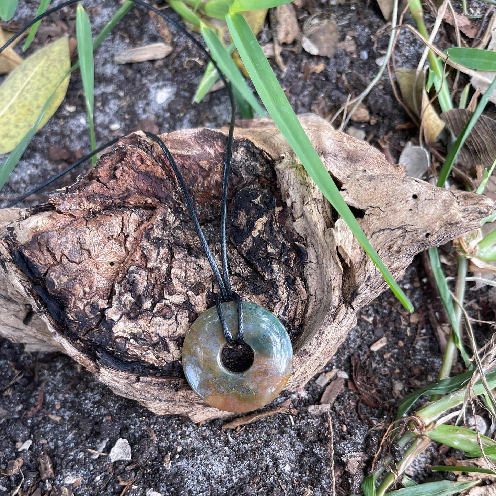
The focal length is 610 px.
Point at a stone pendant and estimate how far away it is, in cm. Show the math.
Pixel: (230, 381)
Opposite edges: (182, 363), (291, 355)
Size in the image = √((291 - 182)² + (363 - 355)²) = 109 px
Actual size ≈ 3.8 cm
Depth = focal length × actual size / size in the image = 610 × 3.8 / 109 = 21.3 cm
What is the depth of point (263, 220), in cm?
21.8
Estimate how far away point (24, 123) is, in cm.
28.6
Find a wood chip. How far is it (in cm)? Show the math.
Pixel: (258, 417)
Opposite edges: (222, 426), (295, 408)
Size in the image = √((295 - 222)² + (426 - 408)²) = 75 px
Actual size ≈ 2.9 cm
Depth = focal length × actual size / size in the image = 610 × 2.9 / 75 = 23.6 cm
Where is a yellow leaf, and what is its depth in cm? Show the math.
Pixel: (419, 102)
Opposite edges: (403, 69), (436, 139)
Size in the image = √((436 - 403)² + (139 - 69)²) = 77 px
Actual size ≈ 3.7 cm
Depth = focal length × actual size / size in the image = 610 × 3.7 / 77 = 29.3 cm
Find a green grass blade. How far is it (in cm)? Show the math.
Pixel: (297, 135)
Opposite edges: (226, 16), (409, 309)
Size in the image = √((409 - 226)² + (309 - 16)²) = 345 px
Actual size ≈ 11.4 cm
Depth = focal length × actual size / size in the image = 610 × 11.4 / 345 = 20.2 cm
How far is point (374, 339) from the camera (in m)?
0.264
